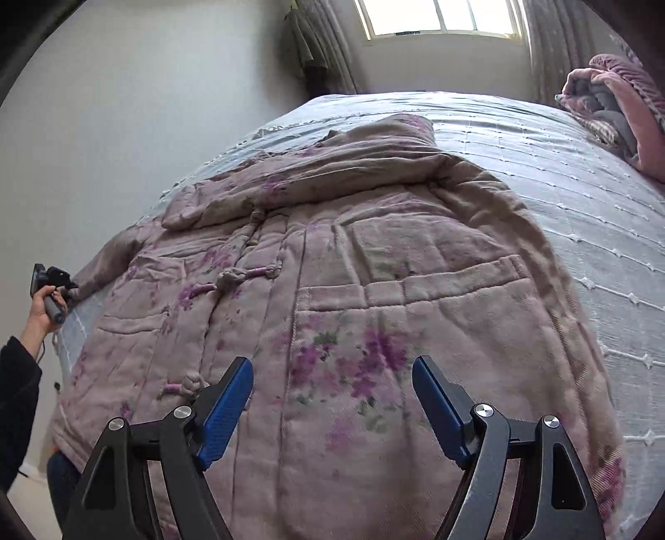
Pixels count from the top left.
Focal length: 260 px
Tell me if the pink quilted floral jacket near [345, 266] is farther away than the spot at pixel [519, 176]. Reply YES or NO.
NO
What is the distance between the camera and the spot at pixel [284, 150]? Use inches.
The depth is 24.1 in.
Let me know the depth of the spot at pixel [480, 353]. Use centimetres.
It's roughly 12.8 cm from the lens.
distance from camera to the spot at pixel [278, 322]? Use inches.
Its depth is about 7.4 in.
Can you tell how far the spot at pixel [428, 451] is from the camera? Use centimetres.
I'd say 10.2 cm.
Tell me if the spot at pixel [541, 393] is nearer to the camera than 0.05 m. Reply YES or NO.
NO
